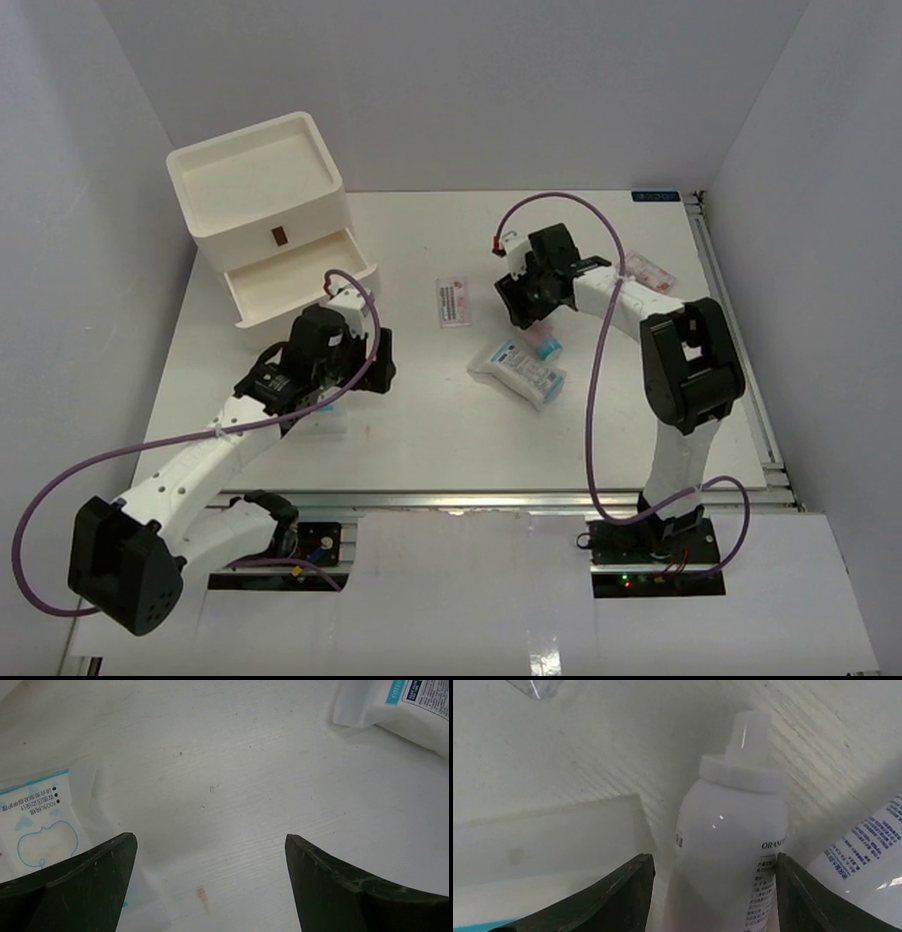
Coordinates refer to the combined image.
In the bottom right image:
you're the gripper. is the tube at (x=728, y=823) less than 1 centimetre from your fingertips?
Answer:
no
